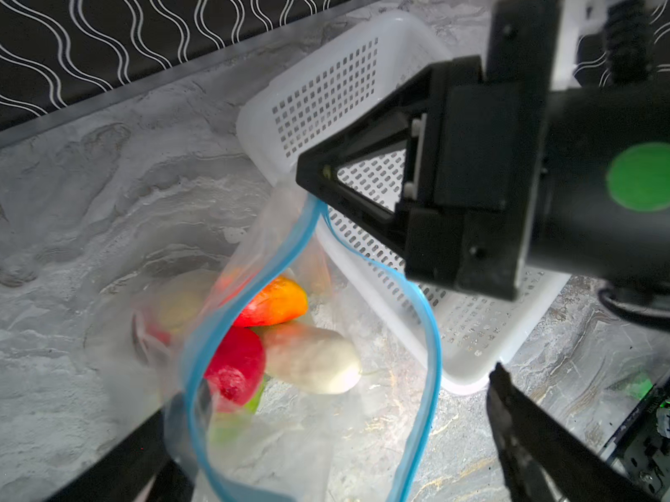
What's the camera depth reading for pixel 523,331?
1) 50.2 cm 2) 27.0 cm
2)

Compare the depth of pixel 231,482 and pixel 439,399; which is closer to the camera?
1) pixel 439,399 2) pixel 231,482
2)

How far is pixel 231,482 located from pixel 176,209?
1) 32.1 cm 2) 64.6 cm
1)

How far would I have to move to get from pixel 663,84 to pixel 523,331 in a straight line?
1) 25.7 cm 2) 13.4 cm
1)

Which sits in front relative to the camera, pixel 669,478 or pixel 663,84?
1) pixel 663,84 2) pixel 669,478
1)

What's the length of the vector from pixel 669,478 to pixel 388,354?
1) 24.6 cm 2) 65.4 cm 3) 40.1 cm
3)

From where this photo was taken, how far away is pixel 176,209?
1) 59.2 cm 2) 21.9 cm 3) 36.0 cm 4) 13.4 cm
3)

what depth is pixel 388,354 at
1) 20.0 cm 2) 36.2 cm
2)

